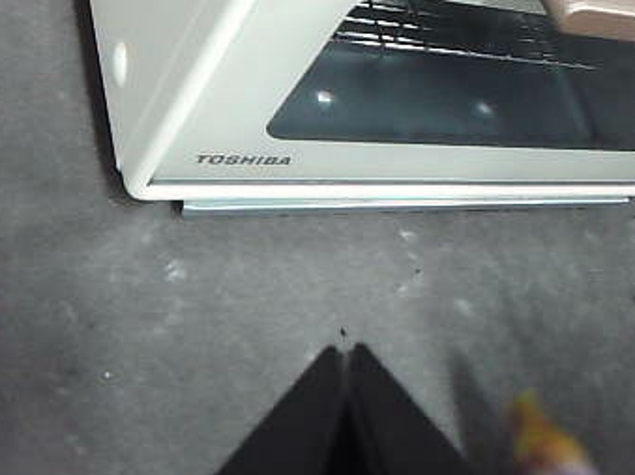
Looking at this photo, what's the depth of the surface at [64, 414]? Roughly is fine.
319 mm.
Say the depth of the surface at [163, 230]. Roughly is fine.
372 mm.
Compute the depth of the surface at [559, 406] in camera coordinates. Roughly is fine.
423 mm.
